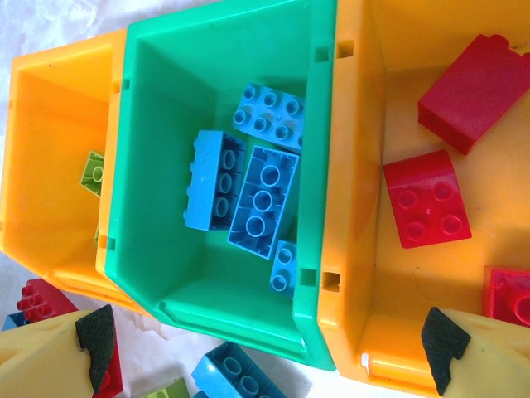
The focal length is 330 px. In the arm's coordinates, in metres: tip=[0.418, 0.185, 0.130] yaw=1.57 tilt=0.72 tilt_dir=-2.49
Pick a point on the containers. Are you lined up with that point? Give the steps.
Containers: at (325, 125)
Spot straight below the gripper: (311, 302)
Error right in the picture ≈ 0.008 m
Error up in the picture ≈ 0.068 m
Picture right, in the arm's axes = (cos(yaw), sin(yaw)) = (cos(1.57), sin(1.57)) = (0.001, 1.000)
Picture up, in the arm's axes = (-sin(yaw), cos(yaw)) = (-1.000, 0.001)
Move = error right · picture right + error up · picture up = 0.008 · (0.001, 1.000) + 0.068 · (-1.000, 0.001) = (-0.068, 0.008) m
Target = tip + move = (0.418, 0.185) + (-0.068, 0.008) = (0.350, 0.193) m
Length of the move = √((-0.068)² + 0.008²) = 0.068 m
Lined up (within 0.02 m)? 0.068 ≥ 0.02, so no
